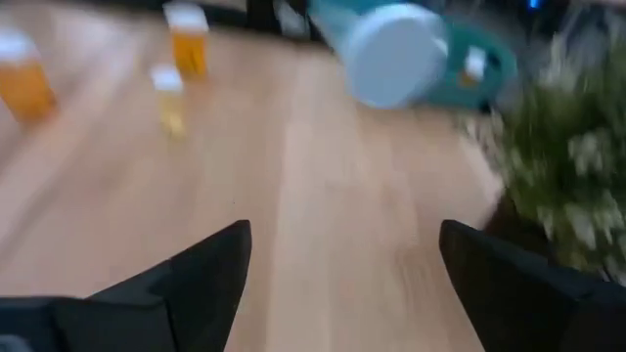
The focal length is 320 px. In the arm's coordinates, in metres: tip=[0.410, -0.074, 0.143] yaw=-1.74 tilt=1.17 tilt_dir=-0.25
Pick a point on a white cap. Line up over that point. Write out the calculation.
White cap: at (166, 76)
Spot straight below the gripper: below the picture
Offset right in the picture: about -0.141 m
Offset up in the picture: about 0.218 m
Picture right, in the arm's axes = (cos(yaw), sin(yaw)) = (cos(-1.74), sin(-1.74)) = (-0.168, -0.986)
Picture up, in the arm's axes = (-sin(yaw), cos(yaw)) = (0.986, -0.168)
Move = offset right * picture right + offset up * picture up = -0.141 * (-0.168, -0.986) + 0.218 * (0.986, -0.168) = (0.239, 0.102) m
Goal = tip + move = (0.410, -0.074) + (0.239, 0.102) = (0.649, 0.028) m
Distance to move = sqrt(0.239^2 + 0.102^2) = 0.260 m
Lined up before moving (within 0.02 m)? 0.260 >= 0.02, so no
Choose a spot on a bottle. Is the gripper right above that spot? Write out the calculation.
Bottle: at (186, 18)
Spot straight below the gripper: below the picture
Offset right in the picture: about -0.157 m
Offset up in the picture: about 0.345 m
Picture right, in the arm's axes = (cos(yaw), sin(yaw)) = (cos(-1.74), sin(-1.74)) = (-0.168, -0.986)
Picture up, in the arm's axes = (-sin(yaw), cos(yaw)) = (0.986, -0.168)
Move = offset right * picture right + offset up * picture up = -0.157 * (-0.168, -0.986) + 0.345 * (0.986, -0.168) = (0.367, 0.097) m
Goal = tip + move = (0.410, -0.074) + (0.367, 0.097) = (0.777, 0.023) m
Distance to move = sqrt(0.367^2 + 0.097^2) = 0.380 m
Lined up (within 0.02 m)? 0.380 >= 0.02, so no
